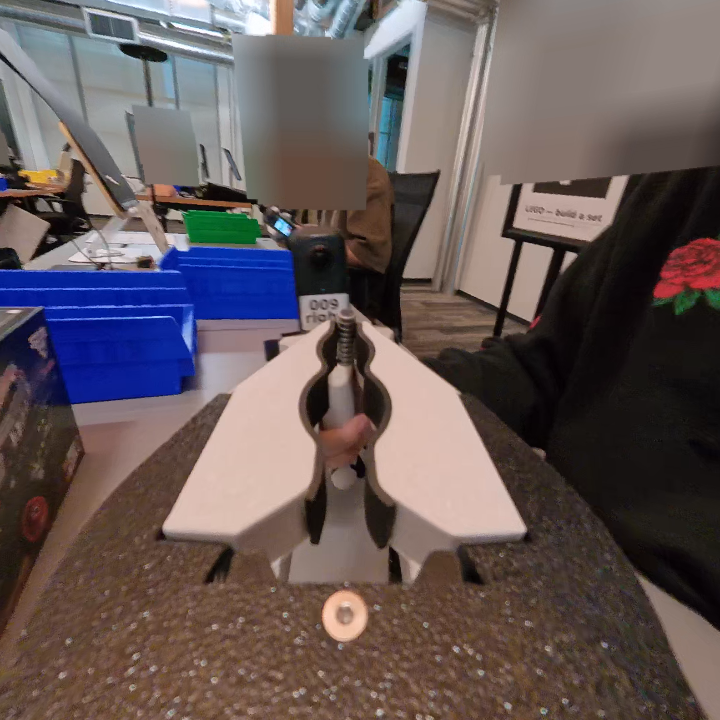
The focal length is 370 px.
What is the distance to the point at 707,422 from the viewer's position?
27.7cm

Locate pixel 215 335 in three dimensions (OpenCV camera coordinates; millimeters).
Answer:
(-245, -41, 609)

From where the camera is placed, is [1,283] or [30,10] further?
[30,10]

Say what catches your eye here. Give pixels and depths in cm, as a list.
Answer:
- white table [138,414]: 38.9 cm
- green bin [218,228]: 145.9 cm

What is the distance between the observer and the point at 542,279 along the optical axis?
3.050 m

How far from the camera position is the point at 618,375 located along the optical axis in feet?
1.139

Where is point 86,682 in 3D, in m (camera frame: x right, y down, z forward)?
(-0.033, 0.039, 0.042)

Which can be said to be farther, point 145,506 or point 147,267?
point 147,267

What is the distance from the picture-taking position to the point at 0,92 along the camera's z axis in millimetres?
4670

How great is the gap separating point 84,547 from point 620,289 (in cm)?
42.4

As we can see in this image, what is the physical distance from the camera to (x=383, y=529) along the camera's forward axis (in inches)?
2.93

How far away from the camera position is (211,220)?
56.33 inches

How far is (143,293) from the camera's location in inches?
21.46

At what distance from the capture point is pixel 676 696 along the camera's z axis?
0.047 meters

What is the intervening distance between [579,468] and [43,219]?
15.300 feet

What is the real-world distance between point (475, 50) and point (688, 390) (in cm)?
444.6

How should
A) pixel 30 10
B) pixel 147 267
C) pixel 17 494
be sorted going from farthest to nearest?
pixel 30 10 → pixel 147 267 → pixel 17 494

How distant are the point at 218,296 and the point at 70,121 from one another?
0.697 meters
